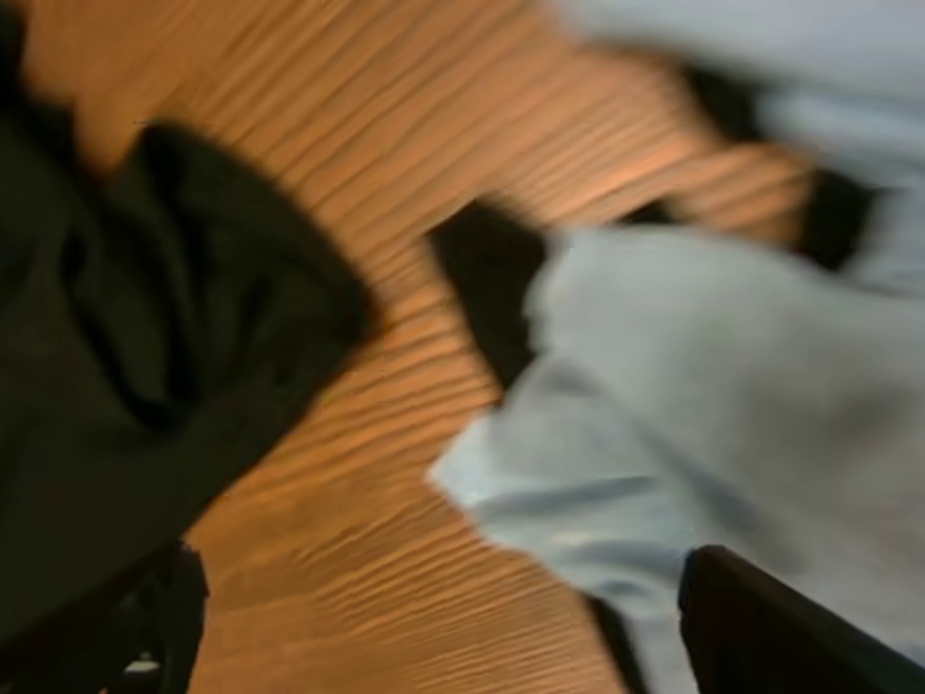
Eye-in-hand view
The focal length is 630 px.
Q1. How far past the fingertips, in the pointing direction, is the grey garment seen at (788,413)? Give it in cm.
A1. 6.3

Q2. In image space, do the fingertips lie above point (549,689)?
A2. yes

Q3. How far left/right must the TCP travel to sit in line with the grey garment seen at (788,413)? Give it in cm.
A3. right by 8.6

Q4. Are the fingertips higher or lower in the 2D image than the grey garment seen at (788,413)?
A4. lower

